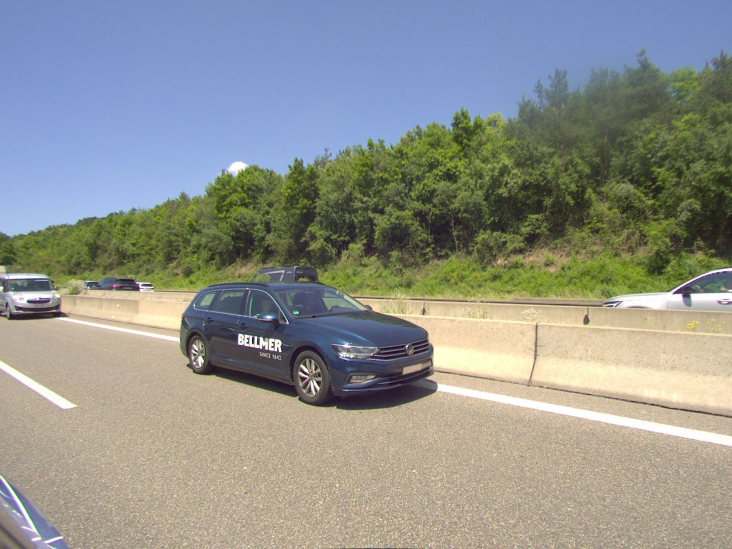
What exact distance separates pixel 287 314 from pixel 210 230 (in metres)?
68.2

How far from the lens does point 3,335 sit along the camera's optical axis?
13.5 meters

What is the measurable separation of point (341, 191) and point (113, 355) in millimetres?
44451

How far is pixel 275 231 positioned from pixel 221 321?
54.4m

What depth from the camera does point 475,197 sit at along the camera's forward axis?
1515 inches

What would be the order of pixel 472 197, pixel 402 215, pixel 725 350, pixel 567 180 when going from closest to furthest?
pixel 725 350 → pixel 567 180 → pixel 472 197 → pixel 402 215

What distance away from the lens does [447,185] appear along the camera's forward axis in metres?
40.8

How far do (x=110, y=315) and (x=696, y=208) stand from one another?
3149 cm

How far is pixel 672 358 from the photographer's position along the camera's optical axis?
5.13m

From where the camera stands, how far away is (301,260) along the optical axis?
5783cm

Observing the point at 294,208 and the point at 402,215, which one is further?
the point at 294,208

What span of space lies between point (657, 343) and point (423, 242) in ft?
129

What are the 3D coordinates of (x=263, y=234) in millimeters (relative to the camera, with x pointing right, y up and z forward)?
(-13740, 5265, 61799)

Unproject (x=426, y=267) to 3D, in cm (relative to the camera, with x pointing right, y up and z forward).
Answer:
(578, 62, 4364)

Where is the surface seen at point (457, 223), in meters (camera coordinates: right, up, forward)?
(9.15, 4.97, 45.22)

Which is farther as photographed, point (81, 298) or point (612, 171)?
point (612, 171)

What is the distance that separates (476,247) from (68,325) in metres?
31.8

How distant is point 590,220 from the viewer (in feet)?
116

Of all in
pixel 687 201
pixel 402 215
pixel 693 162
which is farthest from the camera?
pixel 402 215

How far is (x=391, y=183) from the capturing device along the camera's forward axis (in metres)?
53.5

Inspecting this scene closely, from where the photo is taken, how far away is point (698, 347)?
196 inches

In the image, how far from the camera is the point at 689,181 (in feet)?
95.0

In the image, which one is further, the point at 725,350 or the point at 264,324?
the point at 264,324
